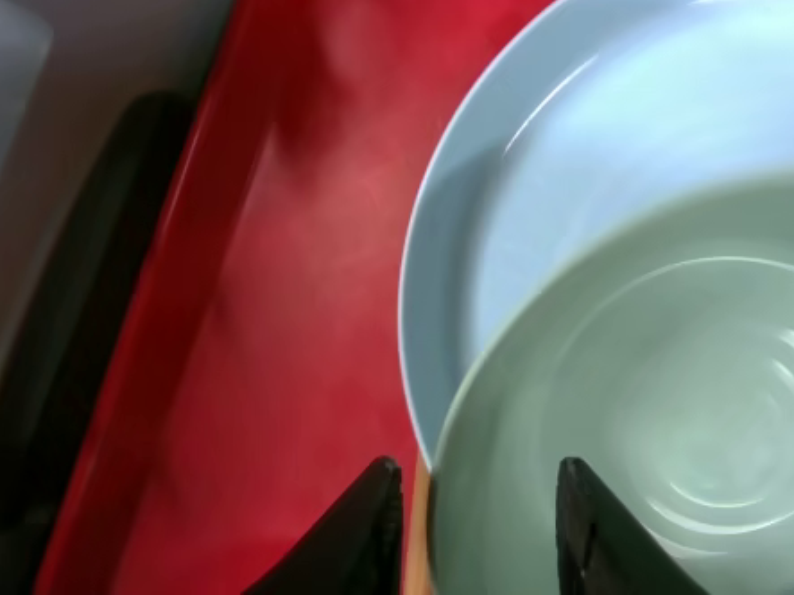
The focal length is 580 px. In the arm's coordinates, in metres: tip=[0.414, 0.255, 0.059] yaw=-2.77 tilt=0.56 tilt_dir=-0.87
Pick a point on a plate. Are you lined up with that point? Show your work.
Plate: at (724, 65)
Where the gripper would land: (522, 427)
Error right in the image ≈ 0.051 m
Error up in the image ≈ 0.091 m
Image right, in the arm's axes = (cos(yaw), sin(yaw)) = (cos(-2.77), sin(-2.77)) = (-0.932, -0.363)
Image up, in the arm's axes = (-sin(yaw), cos(yaw)) = (0.363, -0.932)
Move = error right * image right + error up * image up = 0.051 * (-0.932, -0.363) + 0.091 * (0.363, -0.932) = (-0.014, -0.103) m
Goal = tip + move = (0.414, 0.255) + (-0.014, -0.103) = (0.400, 0.152) m
Distance to move = sqrt((-0.014)^2 + (-0.103)^2) = 0.104 m
Lined up (within 0.02 m)? 0.104 >= 0.02, so no
